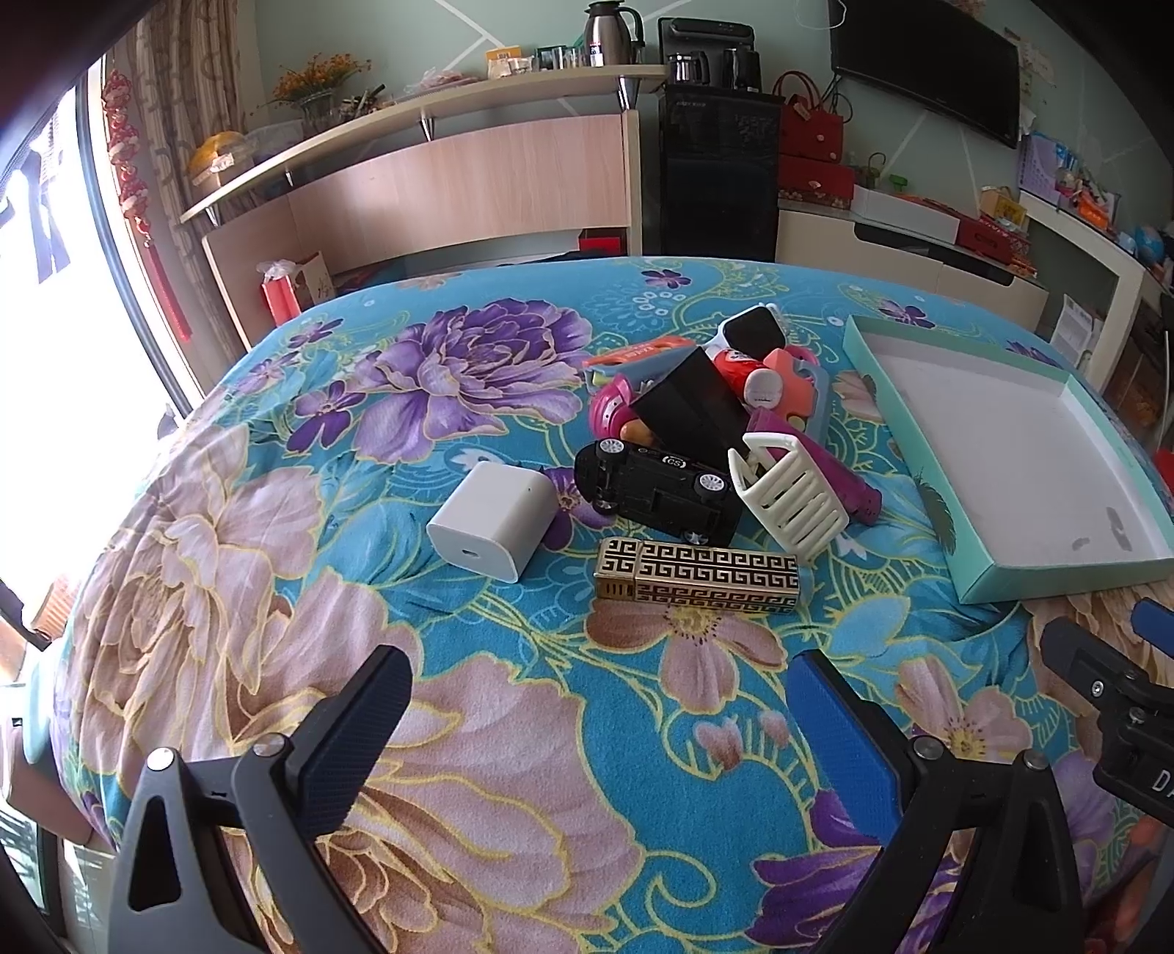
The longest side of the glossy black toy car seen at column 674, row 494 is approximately 0.074 m.
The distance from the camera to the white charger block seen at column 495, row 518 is 0.172 m.
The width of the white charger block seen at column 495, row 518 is 0.042 m.
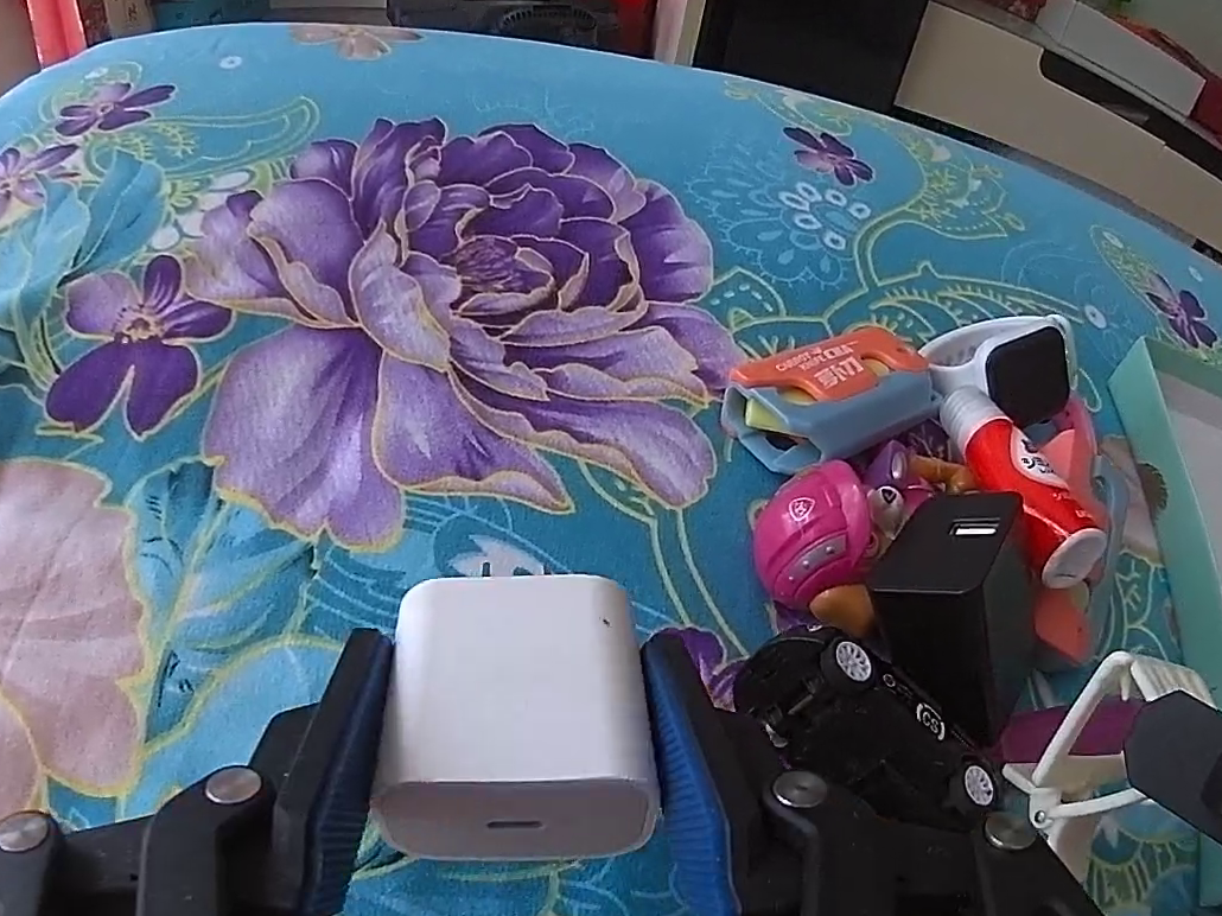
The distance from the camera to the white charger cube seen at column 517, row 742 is 0.097 m.
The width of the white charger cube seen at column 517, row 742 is 0.039 m.
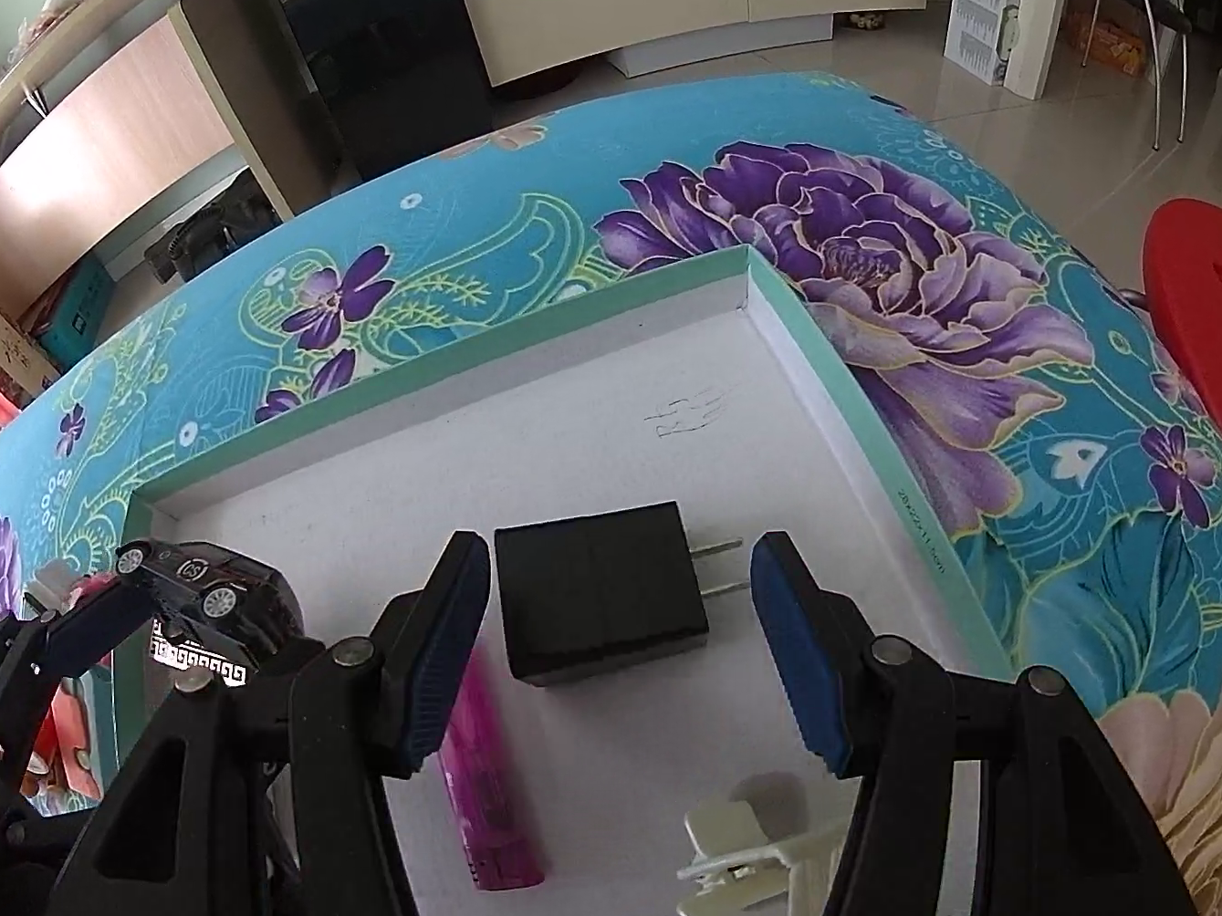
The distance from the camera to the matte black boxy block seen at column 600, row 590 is 0.133 m.
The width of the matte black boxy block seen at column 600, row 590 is 0.049 m.
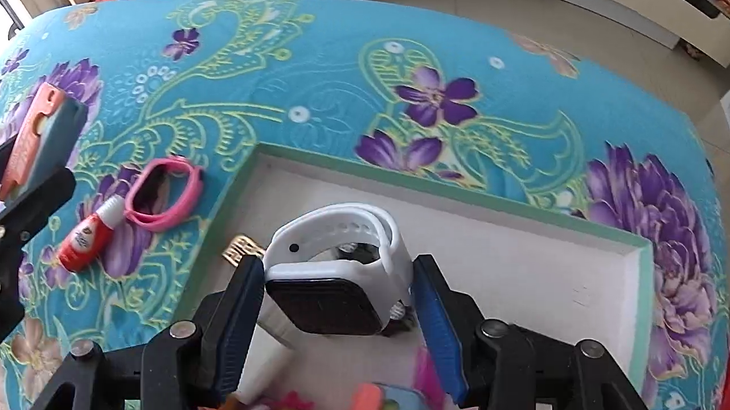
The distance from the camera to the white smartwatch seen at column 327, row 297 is 0.102 m.
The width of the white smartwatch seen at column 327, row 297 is 0.048 m.
